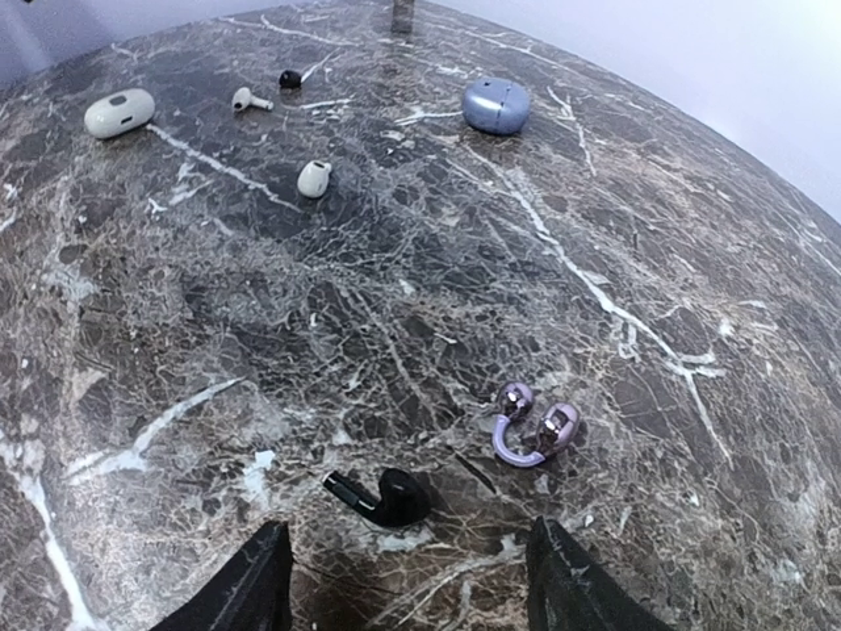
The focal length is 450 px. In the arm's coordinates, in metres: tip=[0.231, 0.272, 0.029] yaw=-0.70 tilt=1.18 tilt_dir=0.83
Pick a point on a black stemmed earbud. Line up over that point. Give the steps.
Black stemmed earbud: at (386, 496)
Where the gripper would land: (400, 564)
Gap right in the image ≈ -0.005 m
Gap up in the image ≈ 0.017 m
Image right, in the arm's axes = (cos(yaw), sin(yaw)) = (cos(-0.70), sin(-0.70)) = (0.765, -0.644)
Image up, in the arm's axes = (-sin(yaw), cos(yaw)) = (0.644, 0.765)
Move = gap right × image right + gap up × image up = -0.005 × (0.765, -0.644) + 0.017 × (0.644, 0.765) = (0.007, 0.016) m
New position = tip + move = (0.231, 0.272) + (0.007, 0.016) = (0.238, 0.288) m
Length of the move = √(0.007² + 0.016²) = 0.017 m
Lined up already (within 0.02 m)? 0.017 < 0.02, so yes
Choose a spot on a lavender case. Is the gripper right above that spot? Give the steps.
Lavender case: at (497, 104)
Where the gripper would land: (400, 564)
Gap right in the image ≈ 0.058 m
Gap up in the image ≈ 0.257 m
Image right, in the arm's axes = (cos(yaw), sin(yaw)) = (cos(-0.70), sin(-0.70)) = (0.765, -0.644)
Image up, in the arm's axes = (-sin(yaw), cos(yaw)) = (0.644, 0.765)
Move = gap right × image right + gap up × image up = 0.058 × (0.765, -0.644) + 0.257 × (0.644, 0.765) = (0.210, 0.159) m
New position = tip + move = (0.231, 0.272) + (0.210, 0.159) = (0.441, 0.431) m
Length of the move = √(0.210² + 0.159²) = 0.263 m
Lined up (within 0.02 m)? 0.263 ≥ 0.02, so no
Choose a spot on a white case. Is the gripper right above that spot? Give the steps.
White case: at (118, 113)
Where the gripper would land: (400, 564)
Gap right in the image ≈ -0.201 m
Gap up in the image ≈ 0.245 m
Image right, in the arm's axes = (cos(yaw), sin(yaw)) = (cos(-0.70), sin(-0.70)) = (0.765, -0.644)
Image up, in the arm's axes = (-sin(yaw), cos(yaw)) = (0.644, 0.765)
Move = gap right × image right + gap up × image up = -0.201 × (0.765, -0.644) + 0.245 × (0.644, 0.765) = (0.004, 0.317) m
New position = tip + move = (0.231, 0.272) + (0.004, 0.317) = (0.235, 0.589) m
Length of the move = √(0.004² + 0.317²) = 0.317 m
Lined up (within 0.02 m)? 0.317 ≥ 0.02, so no
